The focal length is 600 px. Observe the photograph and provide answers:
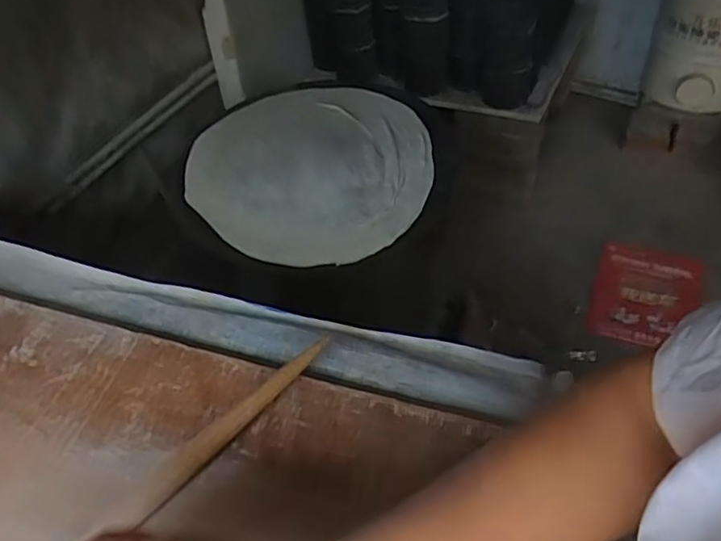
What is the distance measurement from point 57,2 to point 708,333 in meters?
0.894

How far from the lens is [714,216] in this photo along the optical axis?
152.6cm

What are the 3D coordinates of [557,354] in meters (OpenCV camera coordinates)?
(0.386, 0.163, 1.163)

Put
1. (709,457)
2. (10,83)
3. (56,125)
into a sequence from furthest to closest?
(56,125), (10,83), (709,457)

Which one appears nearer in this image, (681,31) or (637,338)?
(637,338)

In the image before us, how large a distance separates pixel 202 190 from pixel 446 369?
456 millimetres

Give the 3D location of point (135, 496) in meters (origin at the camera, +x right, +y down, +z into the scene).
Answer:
(-0.146, 0.147, 0.401)

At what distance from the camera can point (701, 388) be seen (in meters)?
0.251

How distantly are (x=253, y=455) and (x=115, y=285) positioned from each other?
0.789 feet

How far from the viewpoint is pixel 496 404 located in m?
0.441

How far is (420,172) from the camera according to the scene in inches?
30.45

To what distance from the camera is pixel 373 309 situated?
1.025m

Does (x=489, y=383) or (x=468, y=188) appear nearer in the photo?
(x=489, y=383)

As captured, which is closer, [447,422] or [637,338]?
[447,422]

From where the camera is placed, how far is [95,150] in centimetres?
98.1

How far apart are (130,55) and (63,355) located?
2.171 feet

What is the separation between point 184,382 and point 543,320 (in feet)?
3.024

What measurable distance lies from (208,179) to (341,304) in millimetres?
314

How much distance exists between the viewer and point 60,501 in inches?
15.95

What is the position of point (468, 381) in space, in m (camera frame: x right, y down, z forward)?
(0.083, 0.085, 0.460)

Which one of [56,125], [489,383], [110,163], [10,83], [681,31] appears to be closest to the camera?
[489,383]

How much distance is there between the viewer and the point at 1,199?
2.738ft

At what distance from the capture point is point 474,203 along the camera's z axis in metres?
1.385
